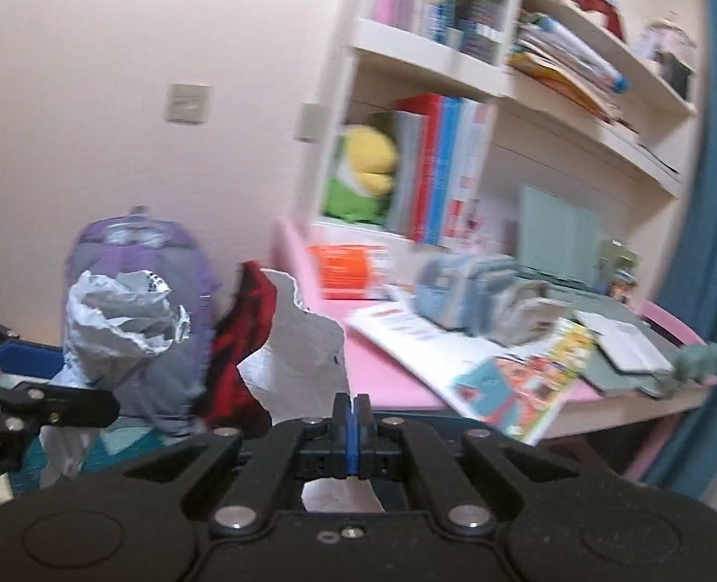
Distance between the point at <644, 47> and the point at <198, 346> please
I need it in centimetres. 146.3cm
Distance of the point at <198, 346> from the lens, in centimetres? 72.1cm
how far is the point at <651, 210> from the point at <54, 218> in real life
I need it in centimetres. 161.5cm
Compared with the point at <43, 327>, is the point at <472, 124> closer to the camera? yes
